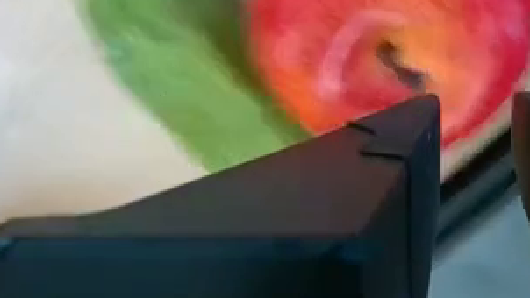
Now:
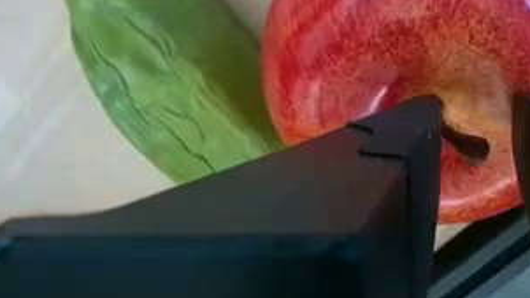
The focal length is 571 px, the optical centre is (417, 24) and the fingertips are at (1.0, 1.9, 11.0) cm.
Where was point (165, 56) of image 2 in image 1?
[169, 24]
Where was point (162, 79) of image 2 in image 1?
[166, 45]
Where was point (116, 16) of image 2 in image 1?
out of view
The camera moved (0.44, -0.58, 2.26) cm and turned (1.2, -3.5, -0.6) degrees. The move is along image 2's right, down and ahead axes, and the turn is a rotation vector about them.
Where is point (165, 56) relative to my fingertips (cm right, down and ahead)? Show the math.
In image 1: (169, 24)
Lens distortion: small
Without the rotation = (169, 24) rotated by (-1.2, 3.5, 0.6) degrees = (209, 33)
Disparity in x = 209 - 165 = 44 px
Pixels from centre = 209 - 417 = -208 px
Depth = (focal length × move right - pixels from centre × move ahead) / disparity = (571 × 0.44 - (-208) × 2.26) / 44 = (251.24 - (-470.08)) / 44 = 721.32 / 44 = 16.4 cm
Right of the camera = (x - centre x) × depth / focal length = (165 - 417) × 16.4 / 571 = -7.2 cm
Down from the camera = (y - centre y) × depth / focal length = (56 - 24) × 16.4 / 571 = 0.9 cm
Offset = (right, down, depth) - fingertips = (-7.2, 0.9, 16.4) - (1.0, 1.9, 11.0) = (-8.2, -1.0, 5.4) cm
Between the fingers? no
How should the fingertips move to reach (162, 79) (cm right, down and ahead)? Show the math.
In image 1: (166, 45)
Lens distortion: small
Without the rotation = (166, 45) rotated by (-1.2, 3.5, 0.6) degrees = (206, 54)
Disparity in x = 206 - 162 = 44 px
Pixels from centre = 206 - 417 = -211 px
Depth = (focal length × move right - pixels from centre × move ahead) / disparity = (571 × 0.44 - (-211) × 2.26) / 44 = (251.24 - (-476.86)) / 44 = 728.1 / 44 = 16.5 cm
Right of the camera = (x - centre x) × depth / focal length = (162 - 417) × 16.5 / 571 = -7.4 cm
Down from the camera = (y - centre y) × depth / focal length = (79 - 24) × 16.5 / 571 = 1.6 cm
Offset = (right, down, depth) - fingertips = (-7.4, 1.6, 16.5) - (1.0, 1.9, 11.0) = (-8.4, -0.3, 5.5) cm
Between the fingers? no
